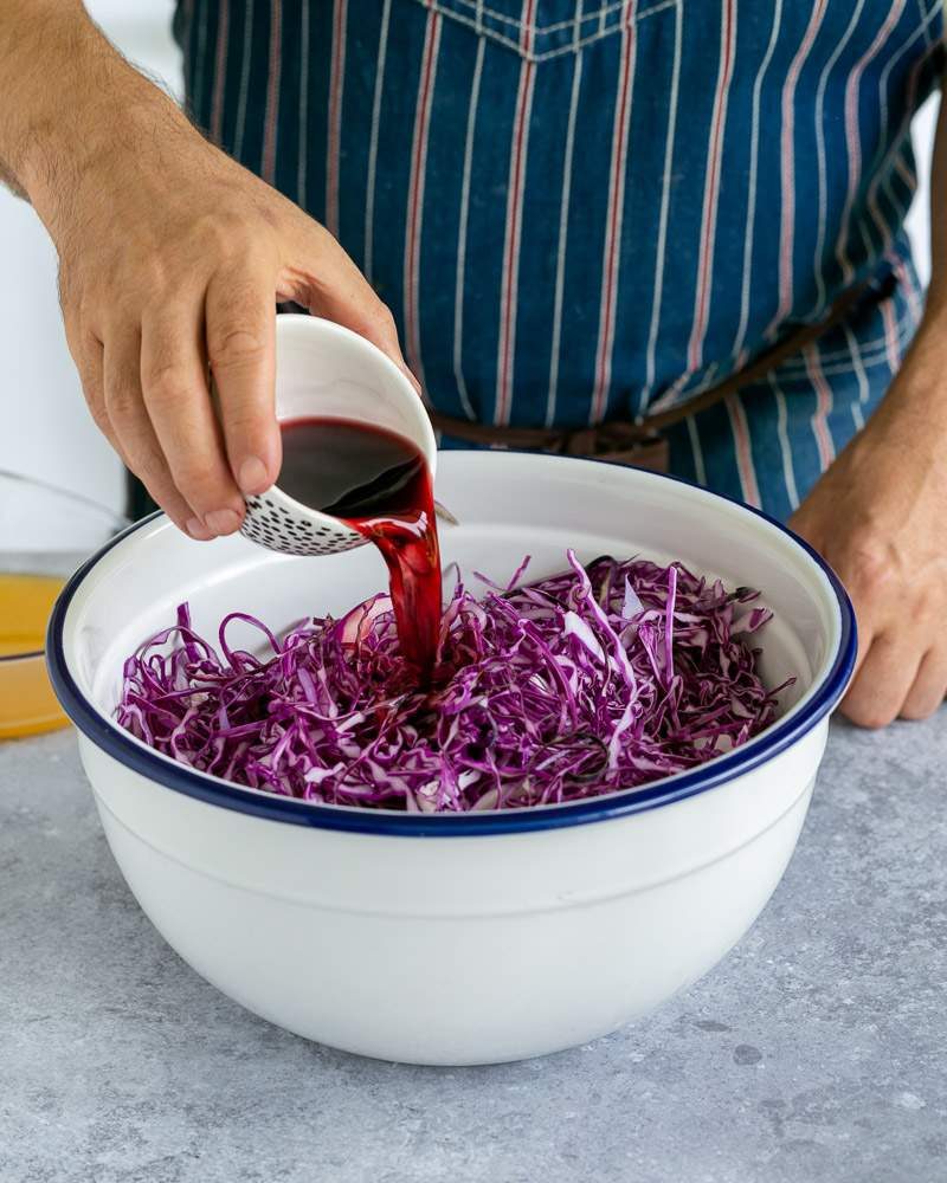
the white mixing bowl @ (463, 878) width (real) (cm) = 24.3
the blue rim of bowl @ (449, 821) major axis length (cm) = 24.6
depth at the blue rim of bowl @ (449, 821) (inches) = 28.6
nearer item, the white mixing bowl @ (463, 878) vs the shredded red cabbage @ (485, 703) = white mixing bowl
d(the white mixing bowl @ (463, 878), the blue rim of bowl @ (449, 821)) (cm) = 2.3
